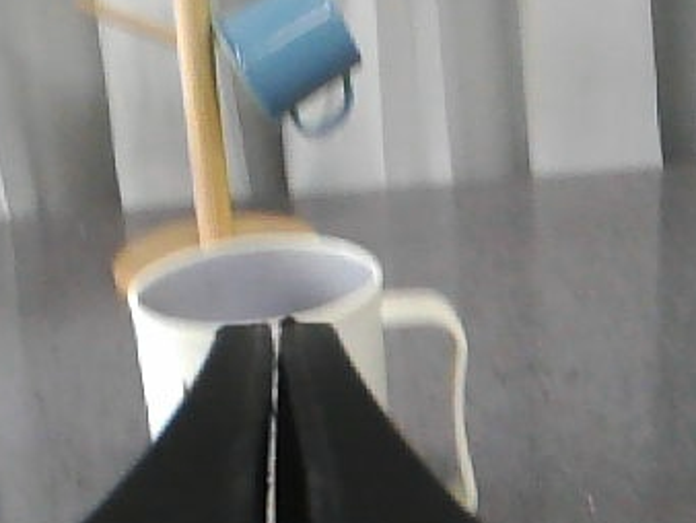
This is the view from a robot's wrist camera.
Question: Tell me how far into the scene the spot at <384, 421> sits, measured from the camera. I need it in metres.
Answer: About 0.094 m

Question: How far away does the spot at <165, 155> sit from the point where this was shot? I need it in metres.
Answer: About 0.766 m

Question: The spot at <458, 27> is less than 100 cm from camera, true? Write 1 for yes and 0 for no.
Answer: 1

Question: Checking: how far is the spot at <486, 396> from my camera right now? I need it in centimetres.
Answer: About 46.2 cm

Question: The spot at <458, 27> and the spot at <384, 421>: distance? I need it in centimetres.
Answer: About 68.1 cm

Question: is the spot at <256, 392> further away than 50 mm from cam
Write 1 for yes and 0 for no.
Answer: 1

